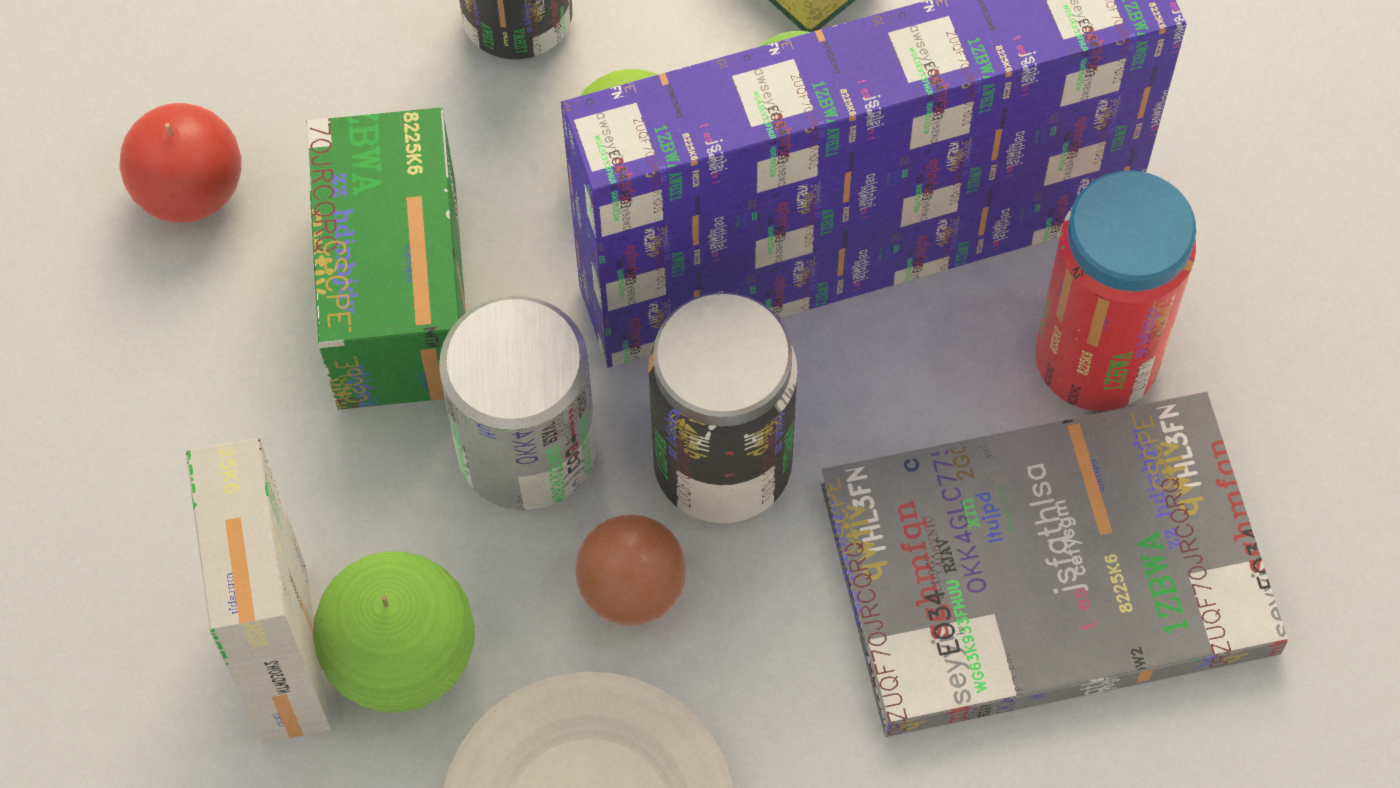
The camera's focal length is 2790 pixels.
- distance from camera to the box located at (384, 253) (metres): 1.4
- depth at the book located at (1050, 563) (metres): 1.4
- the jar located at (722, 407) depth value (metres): 1.3
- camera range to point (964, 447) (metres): 1.5
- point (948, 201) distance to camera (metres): 1.5
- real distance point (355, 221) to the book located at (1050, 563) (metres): 0.4
